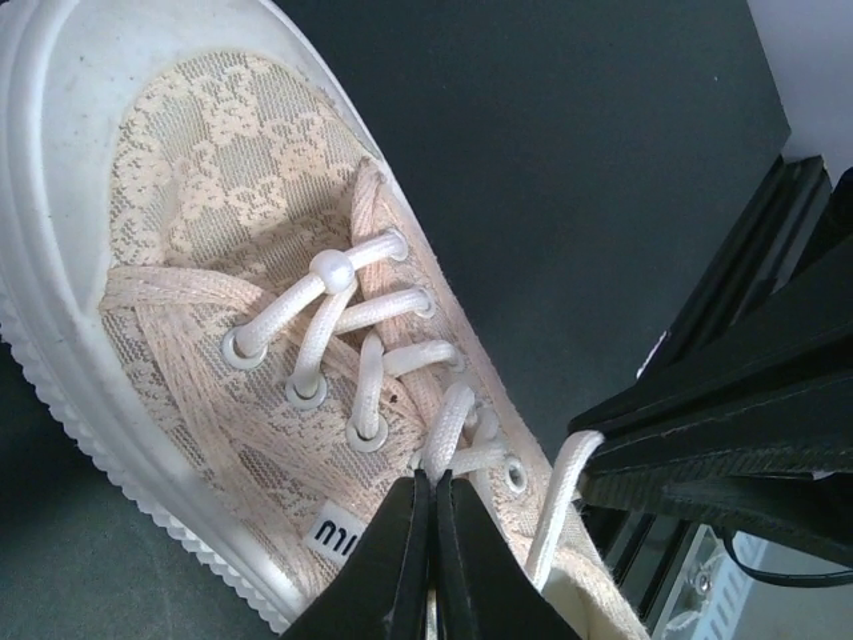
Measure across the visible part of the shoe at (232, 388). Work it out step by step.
Physical size ≈ 9.7 cm
Endpoints: (111, 478), (427, 244)
Apparent size = √((427 − 111)² + (478 − 244)²) = 393 px
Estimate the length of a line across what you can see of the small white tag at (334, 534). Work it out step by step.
Physical size ≈ 1.0 cm
Endpoints: (322, 555), (347, 512)
Apparent size = √((347 − 322)² + (555 − 512)²) = 50 px
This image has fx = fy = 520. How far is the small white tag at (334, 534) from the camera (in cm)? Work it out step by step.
Depth = focal length × physical size ÷ apparent size = 520 × 1.0 ÷ 50 = 10.4 cm
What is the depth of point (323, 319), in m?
0.112
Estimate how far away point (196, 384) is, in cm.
10.3
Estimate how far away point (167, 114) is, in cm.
10.4
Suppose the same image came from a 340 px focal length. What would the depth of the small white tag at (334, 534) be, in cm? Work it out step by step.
Depth = focal length × physical size ÷ apparent size = 340 × 1.0 ÷ 50 = 6.8 cm
